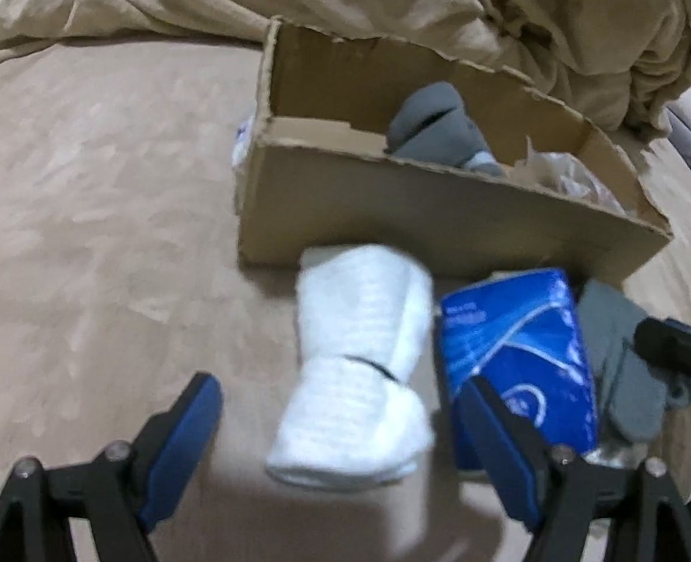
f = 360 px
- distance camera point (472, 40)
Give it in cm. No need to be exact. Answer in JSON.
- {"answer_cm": 31}
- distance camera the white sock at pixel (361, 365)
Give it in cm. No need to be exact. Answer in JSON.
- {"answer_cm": 11}
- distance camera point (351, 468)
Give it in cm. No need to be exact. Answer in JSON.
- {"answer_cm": 10}
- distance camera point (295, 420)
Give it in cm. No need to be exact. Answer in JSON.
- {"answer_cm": 10}
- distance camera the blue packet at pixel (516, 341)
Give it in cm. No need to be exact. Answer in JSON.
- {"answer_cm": 12}
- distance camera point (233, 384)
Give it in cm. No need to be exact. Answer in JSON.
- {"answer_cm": 12}
